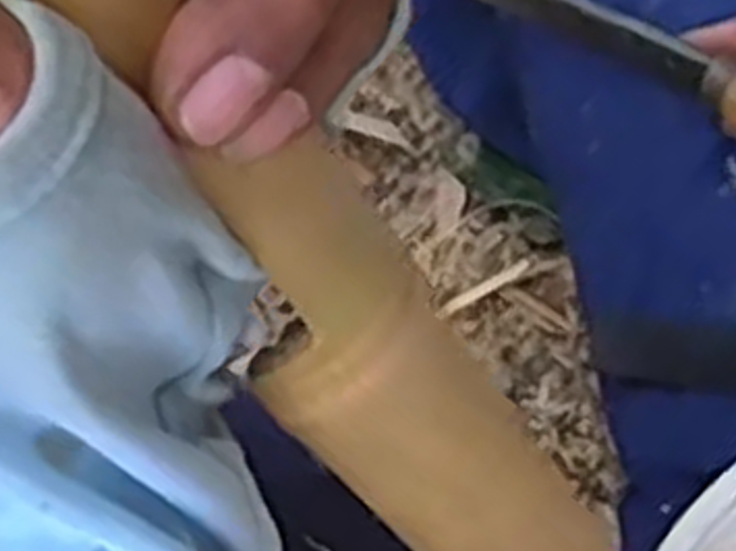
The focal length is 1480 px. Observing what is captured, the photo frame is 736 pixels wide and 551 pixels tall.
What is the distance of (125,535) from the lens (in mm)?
222

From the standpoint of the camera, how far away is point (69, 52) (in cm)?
17.6

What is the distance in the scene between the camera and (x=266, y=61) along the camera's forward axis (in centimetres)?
19.6

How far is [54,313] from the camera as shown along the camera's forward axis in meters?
0.184

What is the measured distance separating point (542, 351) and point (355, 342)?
48.1 centimetres

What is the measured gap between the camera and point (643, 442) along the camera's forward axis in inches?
23.52

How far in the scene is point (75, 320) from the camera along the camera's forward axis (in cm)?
18.8

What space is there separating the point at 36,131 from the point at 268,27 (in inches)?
1.49

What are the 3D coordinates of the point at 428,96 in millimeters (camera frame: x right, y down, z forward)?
(32, -96, 789)

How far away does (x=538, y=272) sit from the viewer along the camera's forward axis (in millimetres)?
743

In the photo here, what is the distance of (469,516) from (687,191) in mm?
307

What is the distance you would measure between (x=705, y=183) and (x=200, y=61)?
411 millimetres

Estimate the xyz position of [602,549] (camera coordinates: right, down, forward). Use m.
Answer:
(0.056, 0.065, 0.352)

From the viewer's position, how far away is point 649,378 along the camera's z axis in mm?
594

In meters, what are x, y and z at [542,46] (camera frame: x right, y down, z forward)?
(0.076, -0.100, 0.645)

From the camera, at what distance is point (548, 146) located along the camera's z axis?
0.647m
